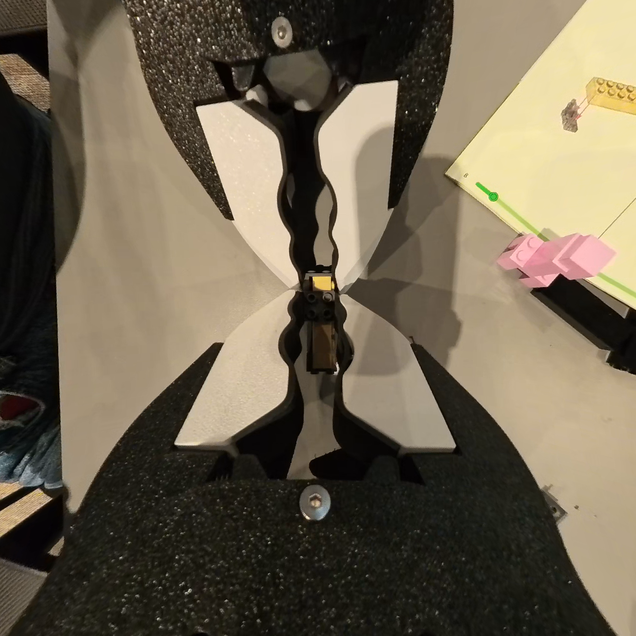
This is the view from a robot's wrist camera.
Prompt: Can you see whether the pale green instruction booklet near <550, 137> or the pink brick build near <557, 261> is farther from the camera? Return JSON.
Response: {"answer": "pale green instruction booklet"}

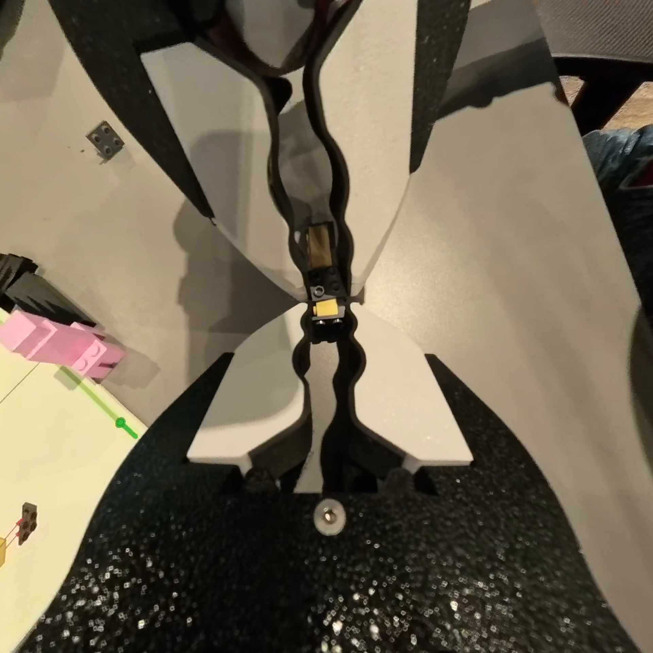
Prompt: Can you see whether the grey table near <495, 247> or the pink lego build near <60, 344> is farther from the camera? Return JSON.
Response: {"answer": "grey table"}

